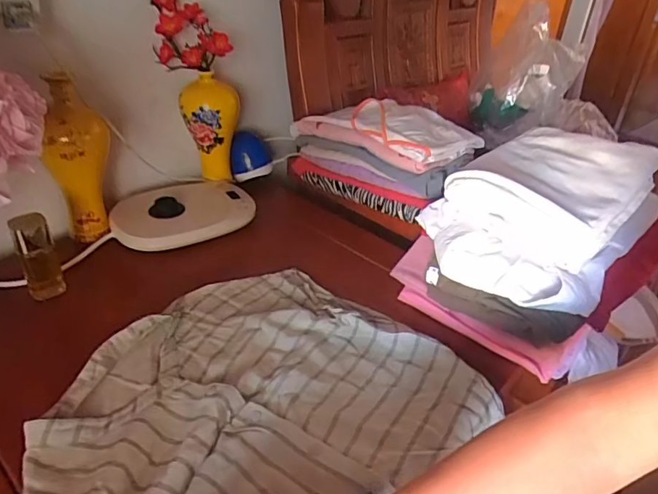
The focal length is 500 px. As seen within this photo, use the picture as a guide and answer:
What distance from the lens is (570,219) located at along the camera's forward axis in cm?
54.6

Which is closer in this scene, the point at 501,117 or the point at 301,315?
the point at 301,315

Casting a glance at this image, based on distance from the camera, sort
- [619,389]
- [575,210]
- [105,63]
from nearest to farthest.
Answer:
[619,389]
[575,210]
[105,63]

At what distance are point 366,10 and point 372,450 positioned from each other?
85.5cm

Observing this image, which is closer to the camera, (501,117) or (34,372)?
(34,372)

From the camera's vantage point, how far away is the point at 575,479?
0.346 metres

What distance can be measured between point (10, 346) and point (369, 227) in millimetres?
543

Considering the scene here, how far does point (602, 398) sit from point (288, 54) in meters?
0.745

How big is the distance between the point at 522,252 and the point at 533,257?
0.014 meters

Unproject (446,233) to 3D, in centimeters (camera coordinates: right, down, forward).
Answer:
(15.0, -1.8, 62.7)

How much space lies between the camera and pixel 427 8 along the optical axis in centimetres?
114.1

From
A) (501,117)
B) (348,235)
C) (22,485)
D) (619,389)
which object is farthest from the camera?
(501,117)

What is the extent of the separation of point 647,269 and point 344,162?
1.512 feet

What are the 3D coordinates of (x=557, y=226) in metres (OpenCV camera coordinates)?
(0.261, -0.023, 0.554)

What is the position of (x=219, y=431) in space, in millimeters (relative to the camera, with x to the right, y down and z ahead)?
(-107, 183, 503)

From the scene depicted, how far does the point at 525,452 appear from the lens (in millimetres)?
356

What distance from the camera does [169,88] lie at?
0.789m

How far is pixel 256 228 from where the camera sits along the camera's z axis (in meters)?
0.846

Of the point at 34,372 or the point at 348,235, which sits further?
the point at 348,235

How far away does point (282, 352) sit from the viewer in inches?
24.01

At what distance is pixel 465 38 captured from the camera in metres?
1.323

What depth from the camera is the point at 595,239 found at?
0.537 metres

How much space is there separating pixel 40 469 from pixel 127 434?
0.074 meters
